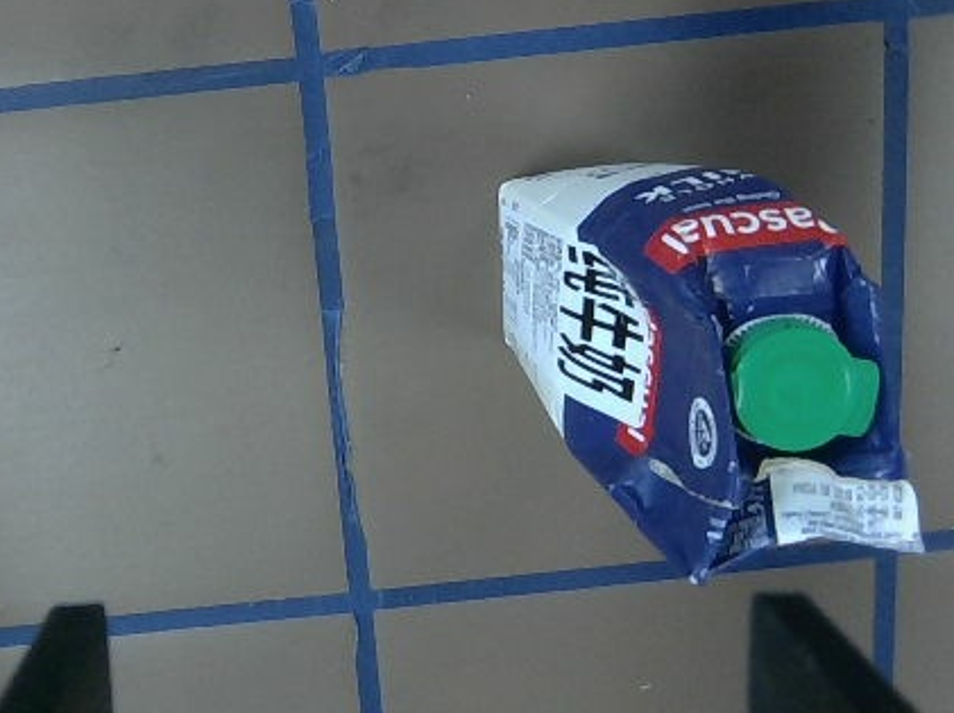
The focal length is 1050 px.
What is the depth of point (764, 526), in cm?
25.5
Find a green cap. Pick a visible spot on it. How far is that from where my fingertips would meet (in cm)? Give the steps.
Where the fingertips would meet: at (422, 621), depth ≈ 16.0 cm
Green cap: at (805, 394), depth ≈ 25.4 cm
Ahead = object depth − fingertip depth = 25.4 − 16.0 = 9.4 cm
Right of the fingertips ≈ 9.9 cm
Down from the fingertips ≈ -2.1 cm
Straight-line distance = √(ahead² + right² + down²) = √(9.4² + 9.9² + (-2.1)²) = 13.8 cm
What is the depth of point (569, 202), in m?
0.353
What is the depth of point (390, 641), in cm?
47.9
